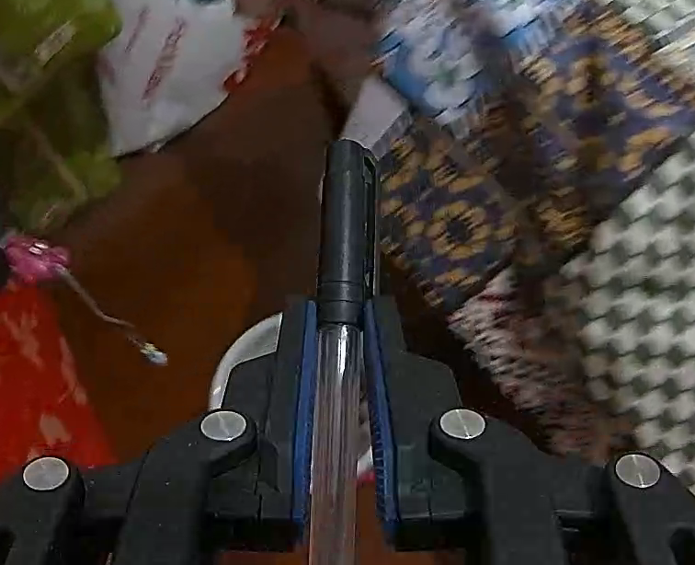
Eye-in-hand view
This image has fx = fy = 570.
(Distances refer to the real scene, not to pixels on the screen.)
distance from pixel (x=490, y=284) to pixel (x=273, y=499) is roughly 352 mm
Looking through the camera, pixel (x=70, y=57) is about 581 mm away.
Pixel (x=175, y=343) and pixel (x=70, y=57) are 422 mm apart.
